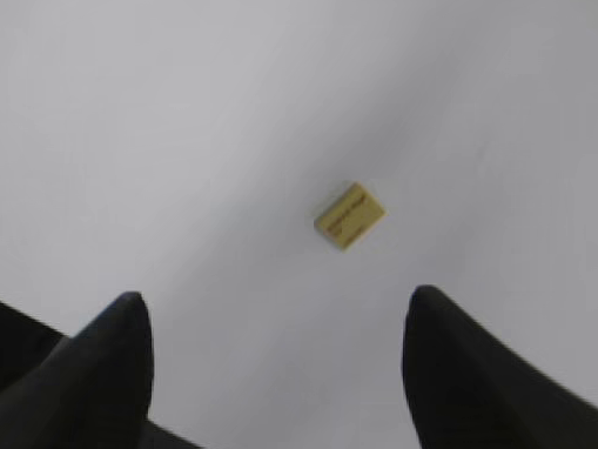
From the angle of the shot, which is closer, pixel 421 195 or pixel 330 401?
pixel 421 195

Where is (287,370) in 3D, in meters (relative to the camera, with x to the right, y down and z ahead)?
(-0.007, 0.084, 0.334)

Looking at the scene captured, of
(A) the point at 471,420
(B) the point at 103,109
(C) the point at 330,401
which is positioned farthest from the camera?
(C) the point at 330,401

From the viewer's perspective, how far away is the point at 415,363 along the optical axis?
115 millimetres

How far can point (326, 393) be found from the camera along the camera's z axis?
13.48 inches

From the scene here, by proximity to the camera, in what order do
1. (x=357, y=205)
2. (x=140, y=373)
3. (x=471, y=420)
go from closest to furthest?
(x=471, y=420) < (x=140, y=373) < (x=357, y=205)

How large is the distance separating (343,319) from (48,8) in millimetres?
218

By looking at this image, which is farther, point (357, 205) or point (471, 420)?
point (357, 205)

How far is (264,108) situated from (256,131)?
0.039 ft

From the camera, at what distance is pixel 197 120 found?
0.937 feet

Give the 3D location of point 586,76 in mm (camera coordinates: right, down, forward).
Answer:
(152, -78, 309)

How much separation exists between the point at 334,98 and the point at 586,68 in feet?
0.45

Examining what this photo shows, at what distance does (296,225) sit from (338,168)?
38mm

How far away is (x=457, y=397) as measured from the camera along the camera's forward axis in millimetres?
94

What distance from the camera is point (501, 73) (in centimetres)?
30.2

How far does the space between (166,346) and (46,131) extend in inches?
5.09

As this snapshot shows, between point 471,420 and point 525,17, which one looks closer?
point 471,420

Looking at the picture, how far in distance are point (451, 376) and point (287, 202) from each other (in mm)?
214

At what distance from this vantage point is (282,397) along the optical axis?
0.34 meters

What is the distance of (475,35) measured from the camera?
0.965ft

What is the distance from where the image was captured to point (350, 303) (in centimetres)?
32.7

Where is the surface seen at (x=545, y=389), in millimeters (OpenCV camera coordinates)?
(35, 23, 83)

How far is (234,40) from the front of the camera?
278 mm
